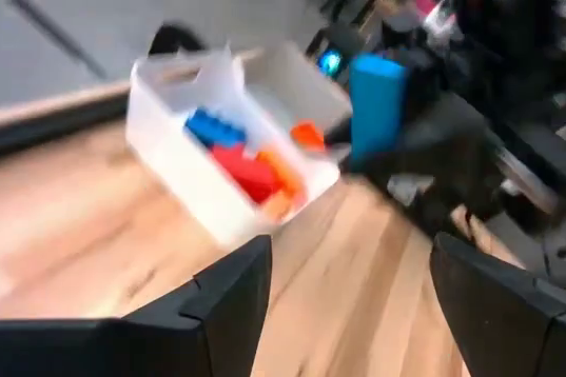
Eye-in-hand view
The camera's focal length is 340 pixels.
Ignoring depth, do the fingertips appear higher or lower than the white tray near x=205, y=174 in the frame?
lower
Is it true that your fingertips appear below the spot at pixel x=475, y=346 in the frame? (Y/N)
N
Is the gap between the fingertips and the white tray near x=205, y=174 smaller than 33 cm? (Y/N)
Y
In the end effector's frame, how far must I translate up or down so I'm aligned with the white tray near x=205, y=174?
2.9 cm down
